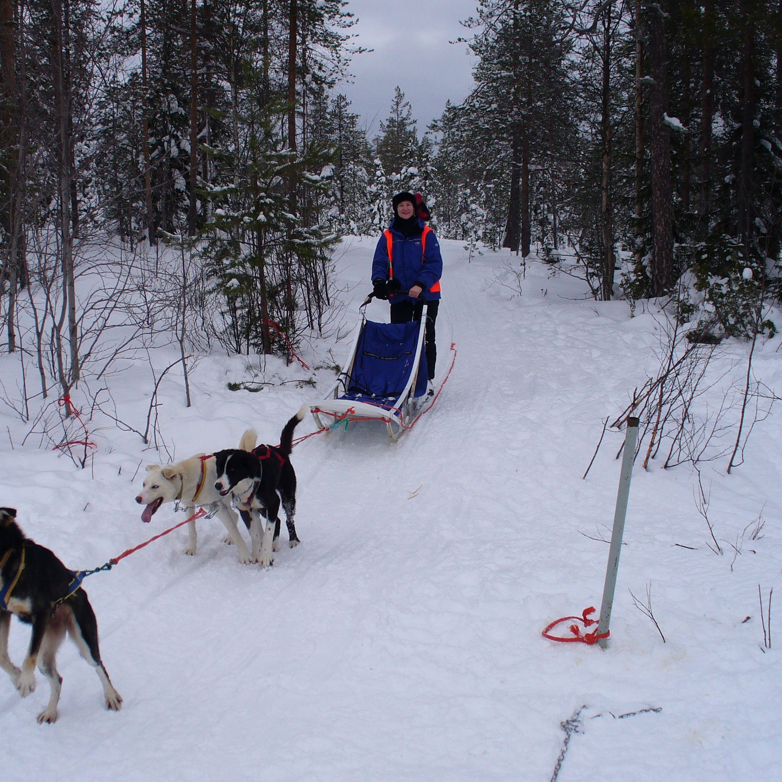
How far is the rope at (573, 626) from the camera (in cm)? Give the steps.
Endpoints: (541, 633), (595, 611)
True size ≈ 23.7 cm
Size in pixels = √((595 - 541)² + (633 - 611)²) = 58 px
Focal length ≈ 1190 px
Depth = focal length · true size / size in pixels = 1190 · 23.7 / 58 = 486.3 cm
